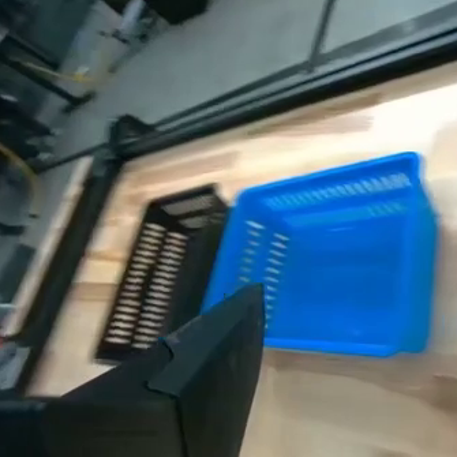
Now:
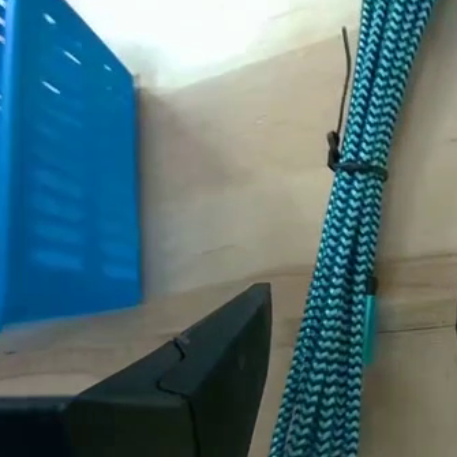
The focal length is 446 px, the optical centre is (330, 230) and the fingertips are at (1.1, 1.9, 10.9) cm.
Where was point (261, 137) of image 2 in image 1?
out of view
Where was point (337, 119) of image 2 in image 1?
out of view
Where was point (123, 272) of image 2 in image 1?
[421, 333]
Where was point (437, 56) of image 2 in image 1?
out of view
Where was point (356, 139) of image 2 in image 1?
out of view
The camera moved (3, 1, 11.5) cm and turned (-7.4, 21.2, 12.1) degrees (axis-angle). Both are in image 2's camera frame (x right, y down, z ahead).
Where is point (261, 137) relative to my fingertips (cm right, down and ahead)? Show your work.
Match in image 1: out of view, so can't triangulate
Depth by eye ≈ 15.0 cm
Right of the camera = (x - centre x) × depth / focal length = (261 - 330) × 15.0 / 446 = -2.3 cm
Down from the camera = (y - centre y) × depth / focal length = (137 - 230) × 15.0 / 446 = -3.1 cm
From the fingertips = (right, down, depth) - fingertips = (-2.3, -3.1, 15.0) - (1.1, 1.9, 10.9) = (-3.4, -5.0, 4.1) cm
Between the fingers? no
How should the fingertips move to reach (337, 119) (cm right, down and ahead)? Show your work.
Match in image 1: out of view, so can't triangulate
Depth by eye ≈ 14.1 cm
Right of the camera = (x - centre x) × depth / focal length = (337 - 330) × 14.1 / 446 = 0.2 cm
Down from the camera = (y - centre y) × depth / focal length = (119 - 230) × 14.1 / 446 = -3.5 cm
From the fingertips = (right, down, depth) - fingertips = (0.2, -3.5, 14.1) - (1.1, 1.9, 10.9) = (-0.9, -5.4, 3.2) cm
Between the fingers? no
